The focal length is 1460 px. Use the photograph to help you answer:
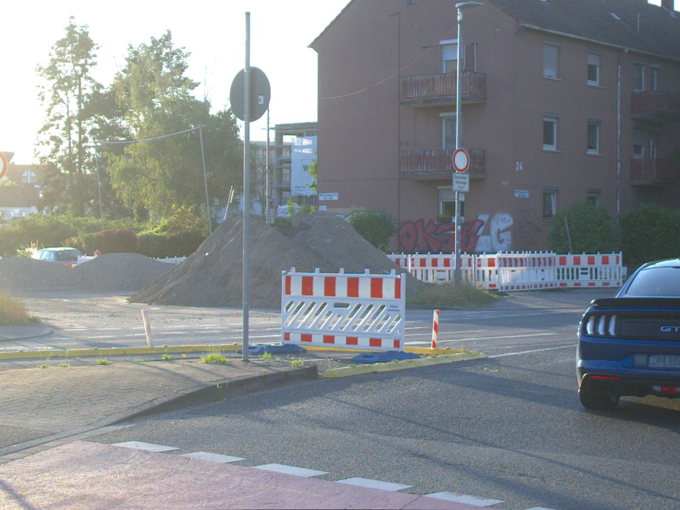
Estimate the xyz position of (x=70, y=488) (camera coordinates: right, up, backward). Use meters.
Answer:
(-1.64, -1.41, -8.83)

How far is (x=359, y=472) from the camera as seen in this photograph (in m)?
9.62

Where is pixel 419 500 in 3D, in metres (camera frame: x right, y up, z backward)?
(0.48, -1.46, -8.71)

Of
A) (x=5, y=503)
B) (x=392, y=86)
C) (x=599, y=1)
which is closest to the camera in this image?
(x=5, y=503)

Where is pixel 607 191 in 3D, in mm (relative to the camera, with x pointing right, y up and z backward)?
(10778, 2529, -58759)

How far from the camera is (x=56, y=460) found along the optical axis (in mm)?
9960

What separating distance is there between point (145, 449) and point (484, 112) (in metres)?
45.4

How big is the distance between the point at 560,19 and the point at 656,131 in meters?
8.48

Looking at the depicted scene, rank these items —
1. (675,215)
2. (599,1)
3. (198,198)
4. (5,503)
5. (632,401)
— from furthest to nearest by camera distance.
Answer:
(198,198) > (599,1) > (675,215) > (632,401) > (5,503)

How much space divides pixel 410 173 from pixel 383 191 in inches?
59.7

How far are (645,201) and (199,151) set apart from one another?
26317 mm

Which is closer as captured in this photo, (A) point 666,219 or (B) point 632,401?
(B) point 632,401

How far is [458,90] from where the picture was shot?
2139 inches

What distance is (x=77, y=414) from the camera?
40.3 ft

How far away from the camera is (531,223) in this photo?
54.0 metres

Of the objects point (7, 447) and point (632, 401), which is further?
point (632, 401)

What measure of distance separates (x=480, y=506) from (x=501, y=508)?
127mm

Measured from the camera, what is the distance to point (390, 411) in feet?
42.4

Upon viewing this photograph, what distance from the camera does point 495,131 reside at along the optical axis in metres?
54.6

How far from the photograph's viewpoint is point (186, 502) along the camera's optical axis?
8.60 metres

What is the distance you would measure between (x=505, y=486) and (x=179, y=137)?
69764mm

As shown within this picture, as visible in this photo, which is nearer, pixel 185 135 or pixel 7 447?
pixel 7 447

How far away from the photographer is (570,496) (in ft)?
29.4
